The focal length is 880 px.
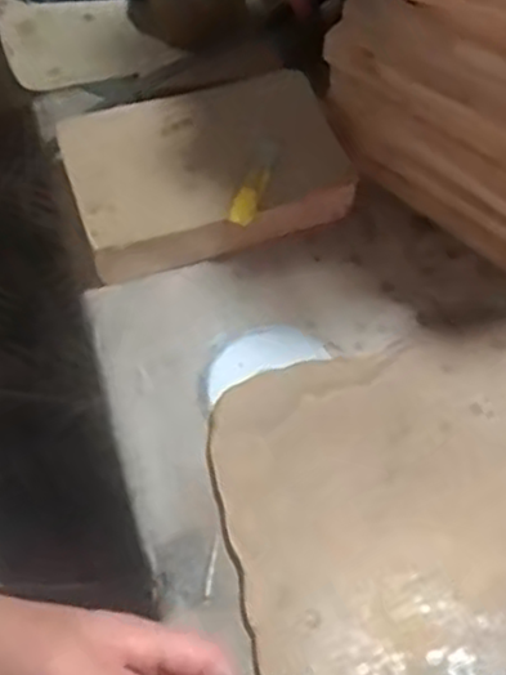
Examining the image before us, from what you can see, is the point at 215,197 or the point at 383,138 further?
the point at 383,138

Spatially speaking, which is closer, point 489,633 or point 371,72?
point 489,633

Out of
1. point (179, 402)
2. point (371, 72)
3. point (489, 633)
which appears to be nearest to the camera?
point (489, 633)

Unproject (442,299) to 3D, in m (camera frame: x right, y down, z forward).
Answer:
(0.165, -0.033, 0.754)

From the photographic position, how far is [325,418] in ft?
2.233

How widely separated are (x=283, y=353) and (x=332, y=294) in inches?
2.66

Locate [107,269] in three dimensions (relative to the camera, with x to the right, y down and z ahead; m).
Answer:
(-0.115, -0.054, 0.711)

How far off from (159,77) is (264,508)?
0.397 m

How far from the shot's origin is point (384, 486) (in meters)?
0.665

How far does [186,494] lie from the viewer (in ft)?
2.138

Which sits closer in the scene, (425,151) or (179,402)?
(179,402)

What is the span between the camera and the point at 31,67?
0.882 metres

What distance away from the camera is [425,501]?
66.0 cm

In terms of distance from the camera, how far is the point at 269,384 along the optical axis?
69.5 centimetres

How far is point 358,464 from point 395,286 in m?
0.165

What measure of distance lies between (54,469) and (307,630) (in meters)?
0.782

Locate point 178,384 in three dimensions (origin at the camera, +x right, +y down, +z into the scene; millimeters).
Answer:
(-57, 37, 689)

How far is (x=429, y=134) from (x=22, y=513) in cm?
85.4

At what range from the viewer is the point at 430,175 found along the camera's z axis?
31.25 inches

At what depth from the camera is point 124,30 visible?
88.4 cm

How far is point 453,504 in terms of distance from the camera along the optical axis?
0.658 m

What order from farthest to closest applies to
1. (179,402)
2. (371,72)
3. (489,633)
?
1. (371,72)
2. (179,402)
3. (489,633)

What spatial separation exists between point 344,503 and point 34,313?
37.76 inches
